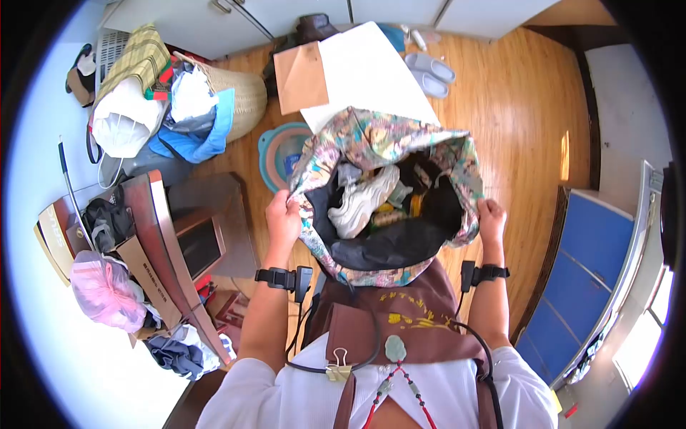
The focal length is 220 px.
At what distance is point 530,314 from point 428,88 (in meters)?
1.705

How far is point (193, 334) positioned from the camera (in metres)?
0.548

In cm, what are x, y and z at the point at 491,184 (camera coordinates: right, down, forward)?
(78.7, -17.1, 96.9)

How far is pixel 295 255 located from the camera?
1.240m

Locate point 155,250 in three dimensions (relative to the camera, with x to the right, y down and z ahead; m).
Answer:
(-0.587, 0.107, 0.487)

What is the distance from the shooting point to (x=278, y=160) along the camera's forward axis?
3.302ft

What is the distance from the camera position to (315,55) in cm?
59.2

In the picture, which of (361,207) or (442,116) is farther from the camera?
(442,116)

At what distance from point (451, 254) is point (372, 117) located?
0.914 m

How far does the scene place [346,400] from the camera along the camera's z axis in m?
0.140

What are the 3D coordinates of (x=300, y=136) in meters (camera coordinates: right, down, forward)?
(-0.204, -0.379, 0.979)

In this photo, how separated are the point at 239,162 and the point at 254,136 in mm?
169

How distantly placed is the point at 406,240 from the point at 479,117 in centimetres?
85.1

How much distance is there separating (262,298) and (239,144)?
975 mm

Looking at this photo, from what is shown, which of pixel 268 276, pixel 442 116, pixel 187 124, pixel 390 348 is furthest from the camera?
pixel 442 116

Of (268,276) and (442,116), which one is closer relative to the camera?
(268,276)

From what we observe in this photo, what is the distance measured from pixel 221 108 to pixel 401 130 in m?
0.574

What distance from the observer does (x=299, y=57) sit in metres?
0.593

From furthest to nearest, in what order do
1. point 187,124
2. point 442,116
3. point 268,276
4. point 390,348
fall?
point 442,116
point 187,124
point 268,276
point 390,348

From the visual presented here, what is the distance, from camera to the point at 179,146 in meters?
0.674

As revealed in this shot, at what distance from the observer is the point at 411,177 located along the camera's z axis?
72.0cm

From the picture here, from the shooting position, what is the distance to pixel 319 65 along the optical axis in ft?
1.992

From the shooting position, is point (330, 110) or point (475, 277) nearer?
point (475, 277)
